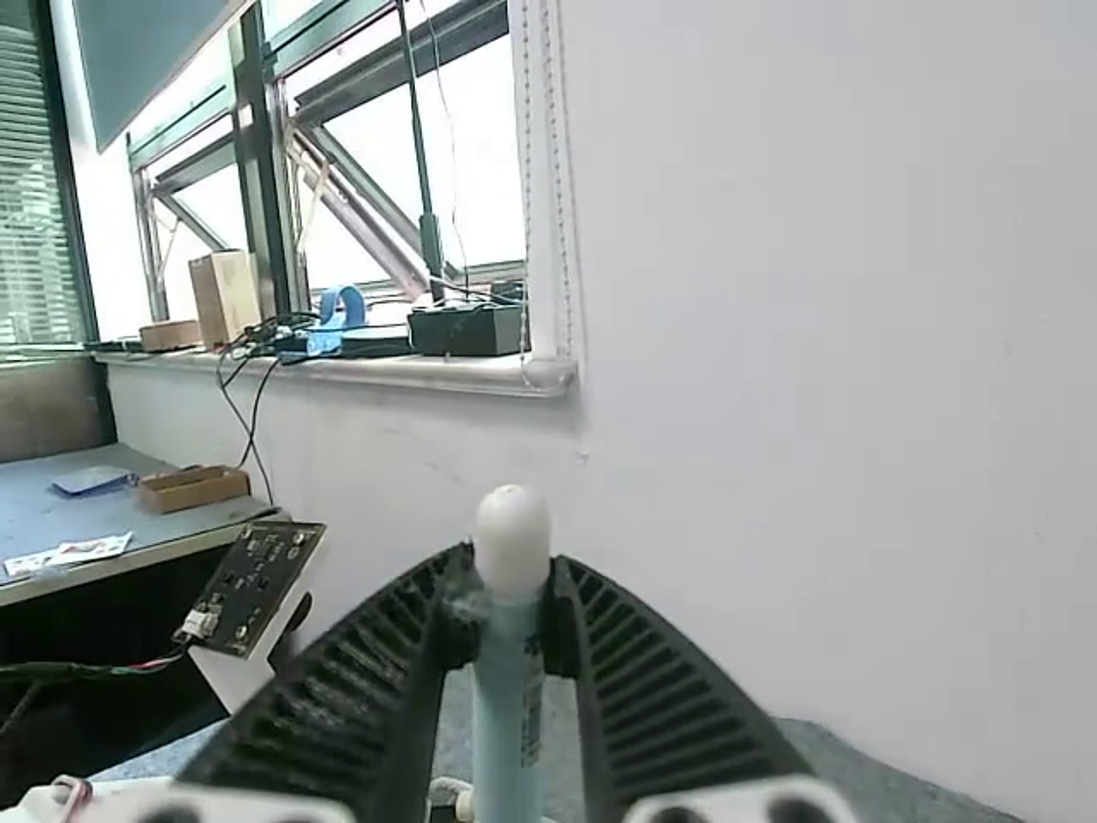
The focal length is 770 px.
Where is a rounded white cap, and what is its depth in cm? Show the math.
Pixel: (511, 535)
Opposite edges: (511, 486), (511, 599)
Size in pixels = 599 - 486 = 113 px
True size ≈ 1.7 cm
Distance = focal length × true size / size in pixels = 770 × 1.7 / 113 = 11.6 cm
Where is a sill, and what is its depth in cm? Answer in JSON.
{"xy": [473, 376], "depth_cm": 80.4}
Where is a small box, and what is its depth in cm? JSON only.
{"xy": [192, 487], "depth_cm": 134.1}
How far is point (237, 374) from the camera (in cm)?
138.4
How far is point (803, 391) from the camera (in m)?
0.542
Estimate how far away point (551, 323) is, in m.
0.733
